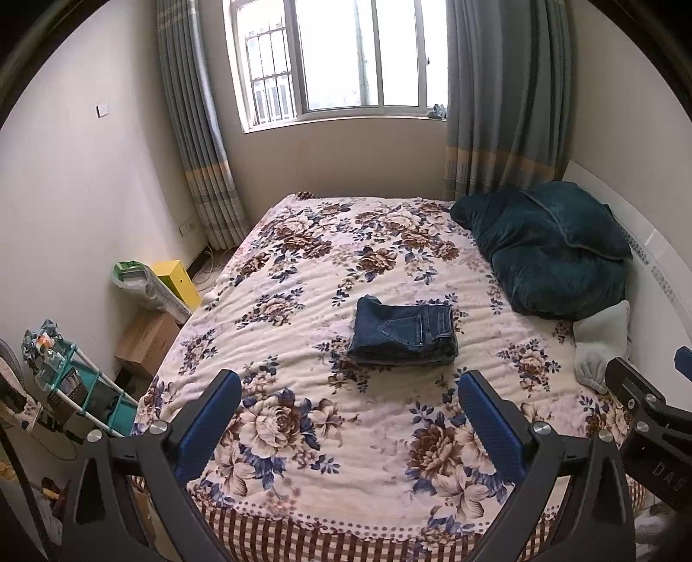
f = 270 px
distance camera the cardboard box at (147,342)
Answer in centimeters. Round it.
about 119 cm
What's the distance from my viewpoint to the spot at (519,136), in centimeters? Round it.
about 117 cm
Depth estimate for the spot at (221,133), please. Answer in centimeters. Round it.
about 153 cm
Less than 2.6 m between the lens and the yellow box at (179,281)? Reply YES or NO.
YES
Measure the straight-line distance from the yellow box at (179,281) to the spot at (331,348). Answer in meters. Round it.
about 1.27 m
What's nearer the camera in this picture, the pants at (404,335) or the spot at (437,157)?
the pants at (404,335)
